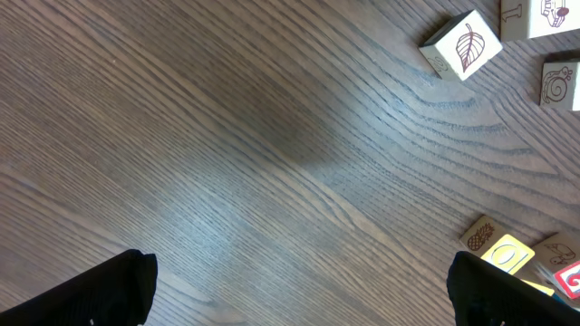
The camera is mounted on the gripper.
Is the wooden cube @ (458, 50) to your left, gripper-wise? No
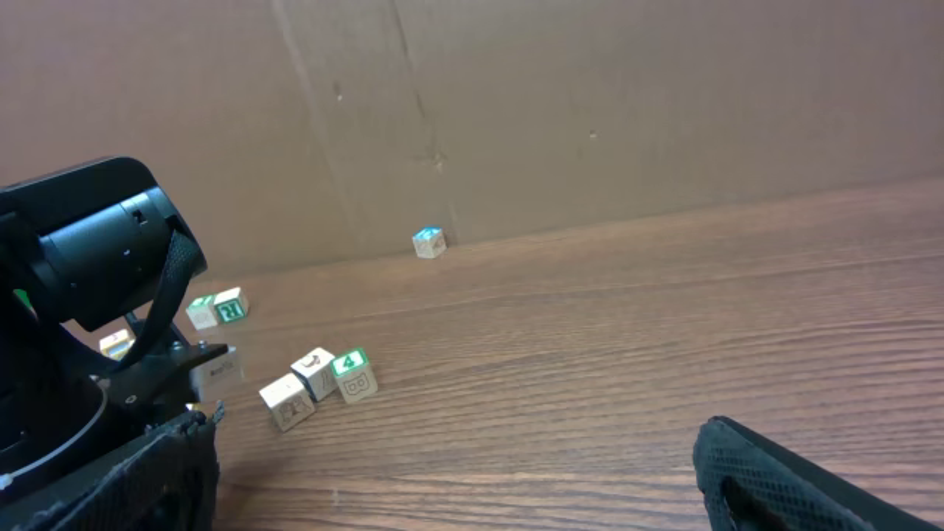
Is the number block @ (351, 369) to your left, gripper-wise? Yes
